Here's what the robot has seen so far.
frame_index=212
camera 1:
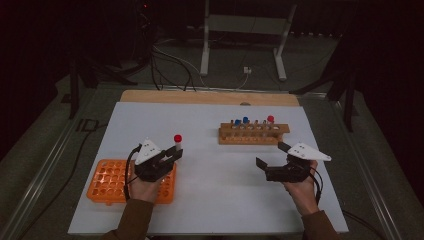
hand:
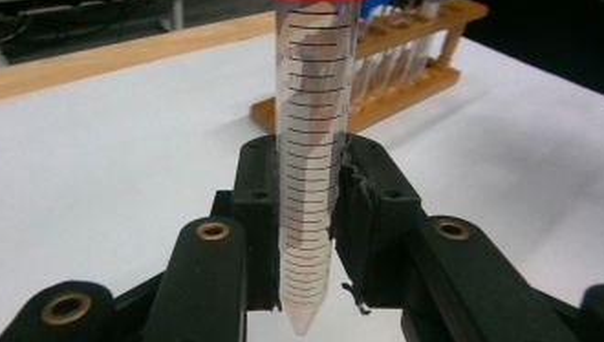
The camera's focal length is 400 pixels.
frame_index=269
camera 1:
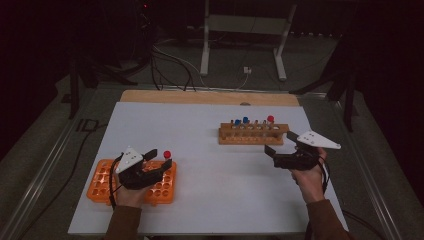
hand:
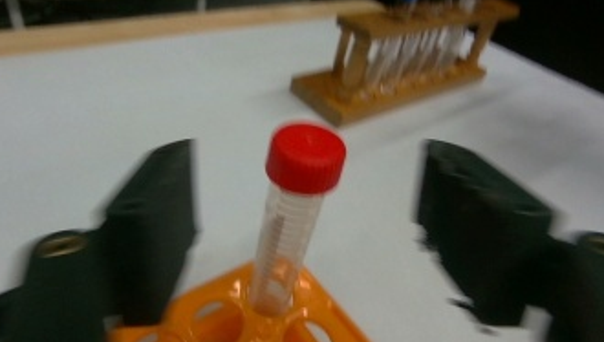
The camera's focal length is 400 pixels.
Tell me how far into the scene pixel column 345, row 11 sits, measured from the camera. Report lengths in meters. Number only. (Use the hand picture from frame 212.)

0.070

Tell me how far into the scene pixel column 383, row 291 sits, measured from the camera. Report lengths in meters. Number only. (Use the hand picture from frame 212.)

0.084

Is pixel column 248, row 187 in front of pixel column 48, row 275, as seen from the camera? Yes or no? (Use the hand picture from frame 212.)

yes

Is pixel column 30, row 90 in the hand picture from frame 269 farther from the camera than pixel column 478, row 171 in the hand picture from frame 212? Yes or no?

no

